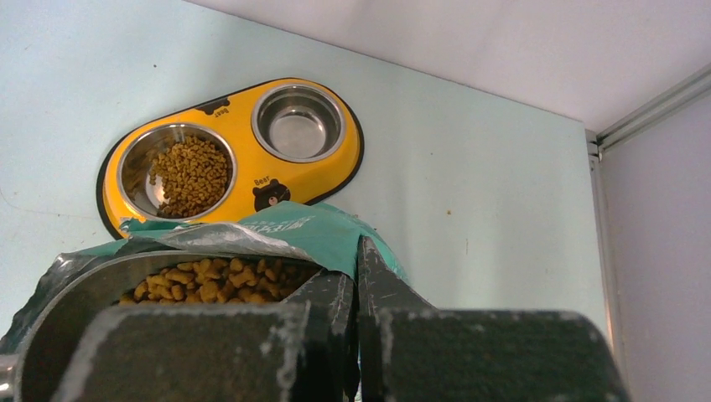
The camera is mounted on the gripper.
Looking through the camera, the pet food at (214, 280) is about 14.5 centimeters away.
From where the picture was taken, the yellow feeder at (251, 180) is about 46.7 centimeters away.
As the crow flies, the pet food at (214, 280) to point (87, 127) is 48.6 centimeters.
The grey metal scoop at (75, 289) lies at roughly 12.8 centimeters from the camera.
